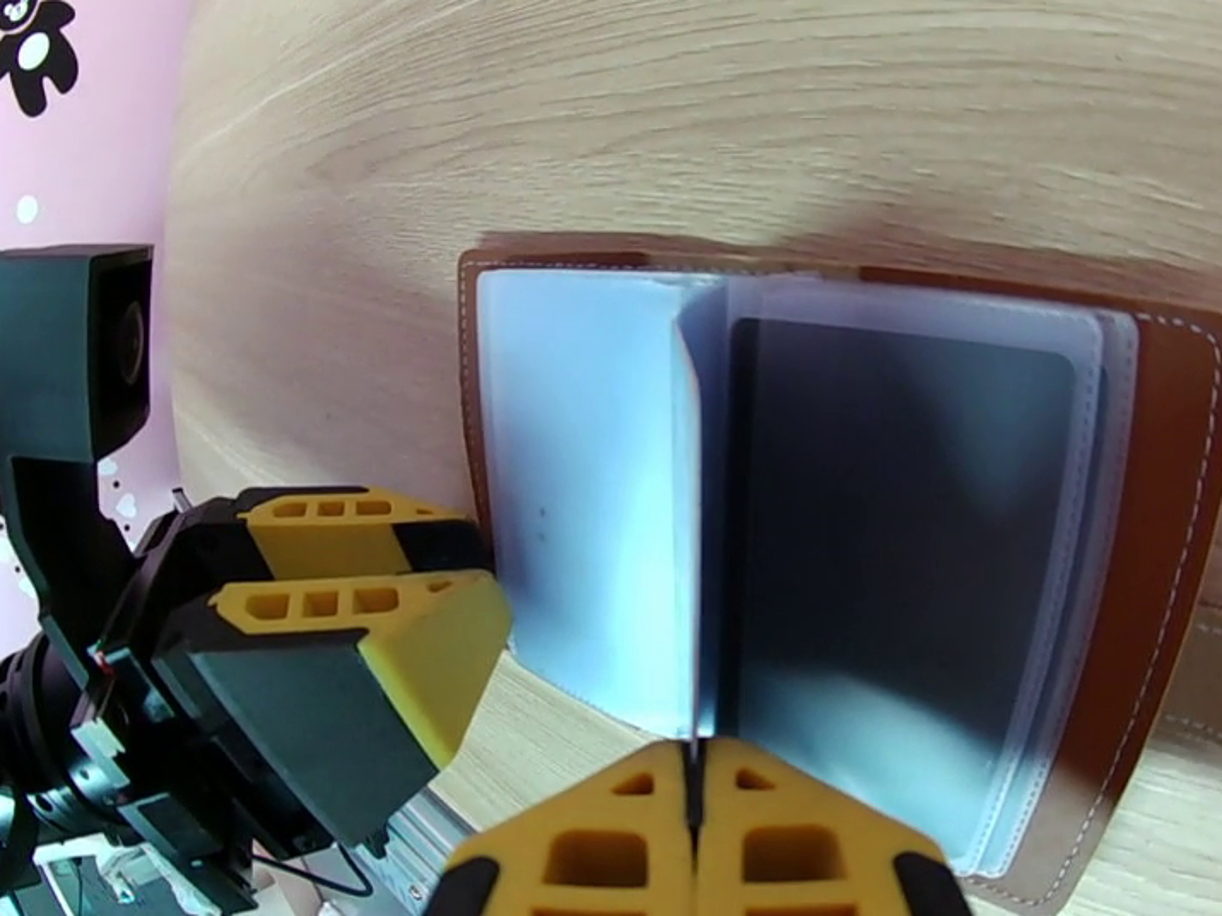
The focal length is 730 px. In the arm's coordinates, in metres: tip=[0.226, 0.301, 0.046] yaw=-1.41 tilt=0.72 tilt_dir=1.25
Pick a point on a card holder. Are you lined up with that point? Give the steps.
Card holder: pixel (622, 373)
Where the gripper would land if lowered vertically: (812, 681)
Offset right in the picture ~ -0.041 m
Offset up in the picture ~ 0.049 m
Picture right, in the arm's axes = (cos(yaw), sin(yaw)) = (cos(-1.41), sin(-1.41)) = (0.160, -0.987)
Picture up, in the arm's axes = (-sin(yaw), cos(yaw)) = (0.987, 0.160)
Move = offset right * picture right + offset up * picture up = -0.041 * (0.160, -0.987) + 0.049 * (0.987, 0.160) = (0.042, 0.048) m
New position = tip + move = (0.226, 0.301) + (0.042, 0.048) = (0.268, 0.349) m
Length of the move = sqrt(0.042**2 + 0.048**2) = 0.064 m
Lined up (within 0.02 m)? 0.064 >= 0.02, so no
